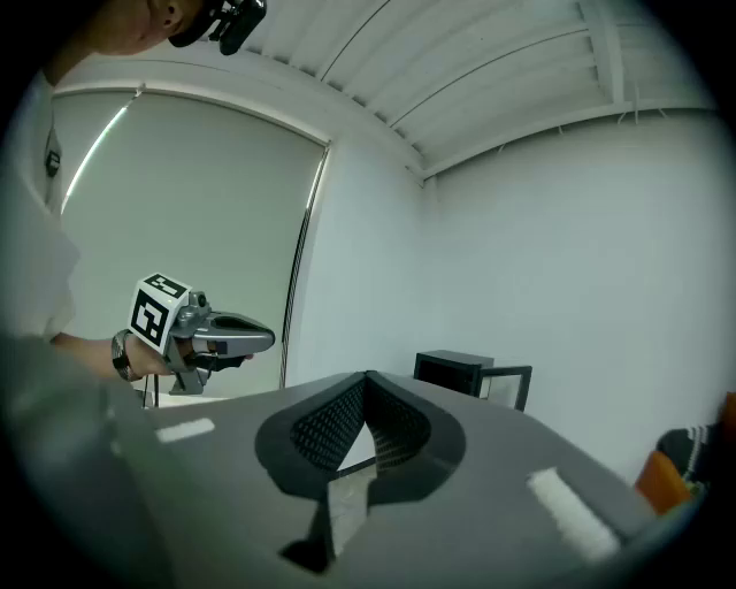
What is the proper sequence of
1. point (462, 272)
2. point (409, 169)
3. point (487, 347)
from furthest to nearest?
point (409, 169)
point (462, 272)
point (487, 347)

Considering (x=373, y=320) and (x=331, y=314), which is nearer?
(x=331, y=314)

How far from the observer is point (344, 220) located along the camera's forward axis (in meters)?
1.068

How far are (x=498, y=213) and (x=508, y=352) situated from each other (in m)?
1.047

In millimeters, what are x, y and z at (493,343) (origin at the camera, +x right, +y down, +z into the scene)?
(864, 371, 1029)

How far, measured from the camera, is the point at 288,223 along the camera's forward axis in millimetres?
1001

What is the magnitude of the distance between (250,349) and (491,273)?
1.423 metres

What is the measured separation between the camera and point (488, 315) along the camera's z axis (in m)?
1.097

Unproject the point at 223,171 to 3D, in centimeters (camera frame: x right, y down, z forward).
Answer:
(-87.4, -70.9, 74.0)

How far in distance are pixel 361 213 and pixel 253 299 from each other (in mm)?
889

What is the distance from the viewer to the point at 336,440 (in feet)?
0.228

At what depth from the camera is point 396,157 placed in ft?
4.752

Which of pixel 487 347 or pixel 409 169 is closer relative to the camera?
pixel 487 347

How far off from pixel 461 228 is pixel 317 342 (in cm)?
143.0

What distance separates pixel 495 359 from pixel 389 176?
1672 millimetres

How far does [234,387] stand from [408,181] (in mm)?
2150

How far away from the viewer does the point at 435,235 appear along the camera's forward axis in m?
1.511

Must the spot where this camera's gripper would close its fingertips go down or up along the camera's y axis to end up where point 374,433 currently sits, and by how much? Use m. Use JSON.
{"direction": "down", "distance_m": 0.032}

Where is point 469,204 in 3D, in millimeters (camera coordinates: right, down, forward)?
(893, -762, 1331)

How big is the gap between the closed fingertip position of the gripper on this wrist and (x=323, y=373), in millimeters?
947

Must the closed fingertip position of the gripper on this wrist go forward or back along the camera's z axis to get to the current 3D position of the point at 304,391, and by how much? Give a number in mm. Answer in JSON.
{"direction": "back", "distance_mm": 32}

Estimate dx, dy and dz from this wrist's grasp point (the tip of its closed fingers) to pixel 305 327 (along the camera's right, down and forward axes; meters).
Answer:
(-0.330, 0.144, 0.769)

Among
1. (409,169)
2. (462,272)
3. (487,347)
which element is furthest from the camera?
(409,169)

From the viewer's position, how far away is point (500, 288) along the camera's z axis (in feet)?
3.482

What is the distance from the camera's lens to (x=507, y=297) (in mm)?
1018

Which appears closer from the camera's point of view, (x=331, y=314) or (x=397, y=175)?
(x=331, y=314)

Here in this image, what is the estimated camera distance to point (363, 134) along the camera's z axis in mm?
1218
